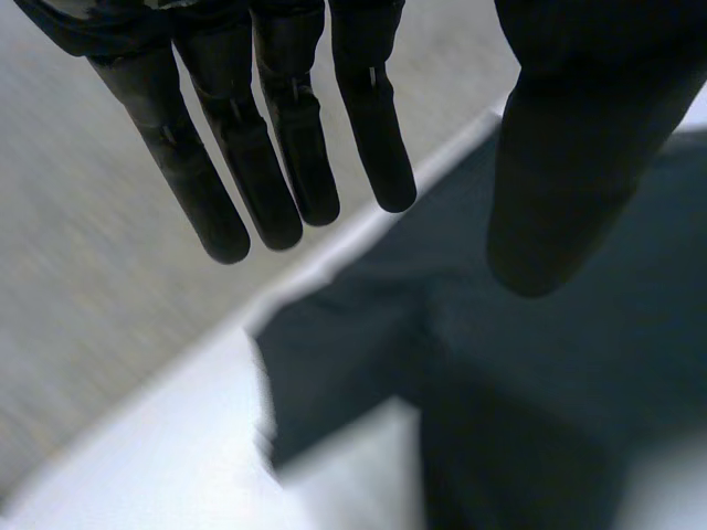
Which of pixel 473,116 and pixel 193,455 is the camera farther from?
Answer:
Pixel 473,116.
How far from the camera would you say pixel 29,288 is?
Answer:
Around 56 centimeters.
Distance, pixel 29,288 to pixel 25,366?
Answer:
Around 10 centimeters.
Give me the direct distance from pixel 473,116 to pixel 181,300.
Answer:
Around 62 centimeters.
What is the depth value of pixel 25,366?
Answer:
Around 57 centimeters.
What depth does the camera see pixel 156,283 at?
Answer:
Around 62 centimeters.
Tell me how far into the scene pixel 181,300 sits, measured from the camera.
Answer:
Around 64 centimeters.
